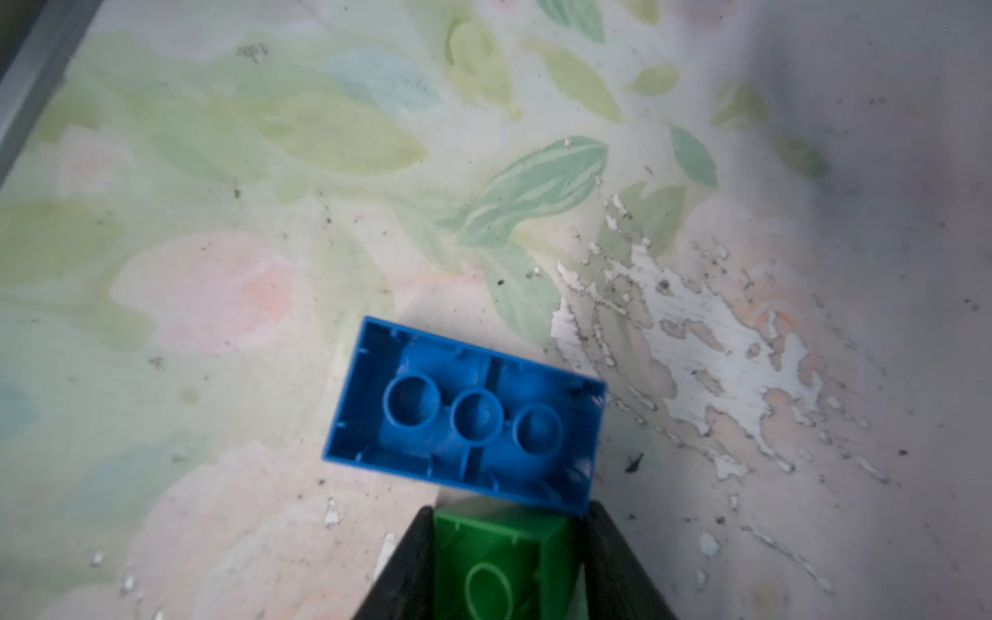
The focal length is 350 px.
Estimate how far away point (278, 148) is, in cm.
10.6
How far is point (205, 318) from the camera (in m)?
0.096
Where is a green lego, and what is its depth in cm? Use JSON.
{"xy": [504, 547], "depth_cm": 7.9}
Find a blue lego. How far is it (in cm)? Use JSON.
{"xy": [456, 414], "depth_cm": 9.1}
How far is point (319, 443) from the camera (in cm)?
9.7
